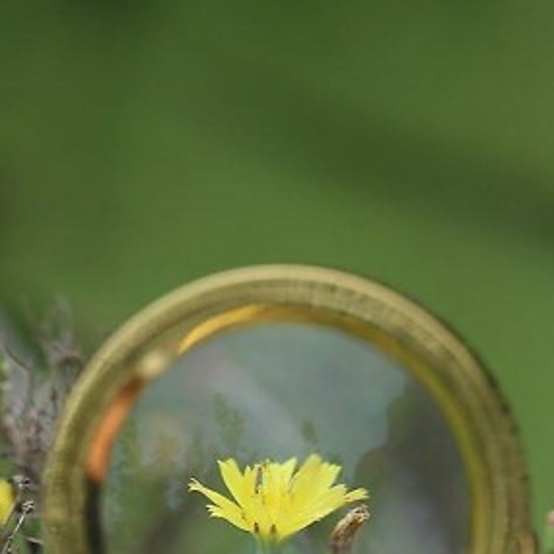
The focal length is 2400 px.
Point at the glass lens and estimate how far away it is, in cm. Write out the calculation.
Location: (282, 504)
Edge pixels: (96, 484), (465, 523)
Apparent size = sqrt((465 - 96)^2 + (523 - 484)^2) = 371 px
Real size ≈ 4.4 cm
Depth = focal length * real size / apparent size = 2400 * 4.4 / 371 = 28.5 cm
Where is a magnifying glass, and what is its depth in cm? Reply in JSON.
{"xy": [337, 535], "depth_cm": 28.4}
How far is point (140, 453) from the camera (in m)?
0.280
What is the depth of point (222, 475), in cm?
28.2
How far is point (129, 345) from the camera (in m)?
0.267
